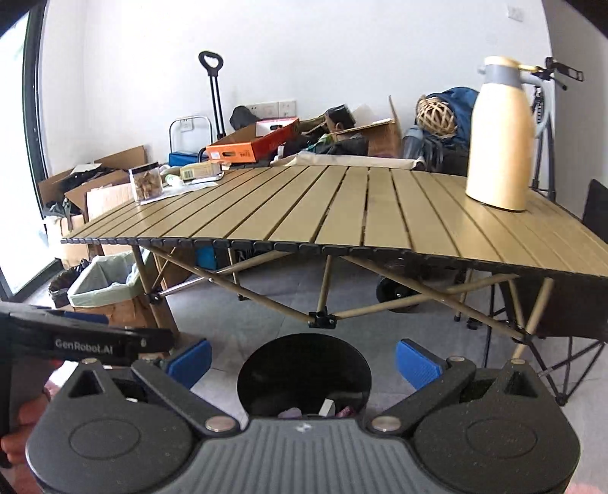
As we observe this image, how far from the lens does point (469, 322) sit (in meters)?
0.88

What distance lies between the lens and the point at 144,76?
1208 millimetres

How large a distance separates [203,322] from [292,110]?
107.4 cm

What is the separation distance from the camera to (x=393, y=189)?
56.2 cm

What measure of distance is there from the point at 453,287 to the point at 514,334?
17.0 centimetres

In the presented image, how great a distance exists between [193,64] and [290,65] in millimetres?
568

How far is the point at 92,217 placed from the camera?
3.317 feet

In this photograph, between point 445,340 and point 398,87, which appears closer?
point 445,340

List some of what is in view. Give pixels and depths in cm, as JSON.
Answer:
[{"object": "tan slatted folding table", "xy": [342, 213], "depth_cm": 43.0}, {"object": "cream thermos jug", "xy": [502, 133], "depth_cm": 38.4}]

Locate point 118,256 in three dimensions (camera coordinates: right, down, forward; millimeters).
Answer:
(-594, -56, 756)

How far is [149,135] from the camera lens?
141.7 centimetres

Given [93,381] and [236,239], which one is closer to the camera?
[93,381]

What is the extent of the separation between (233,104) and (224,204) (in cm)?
108.9

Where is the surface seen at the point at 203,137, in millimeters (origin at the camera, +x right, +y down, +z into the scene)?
(-574, -767, 1381)

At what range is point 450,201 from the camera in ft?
1.57

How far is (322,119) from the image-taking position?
3.722ft

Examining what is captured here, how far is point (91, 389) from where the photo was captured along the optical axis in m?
0.06

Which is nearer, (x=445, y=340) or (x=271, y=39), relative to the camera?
(x=445, y=340)
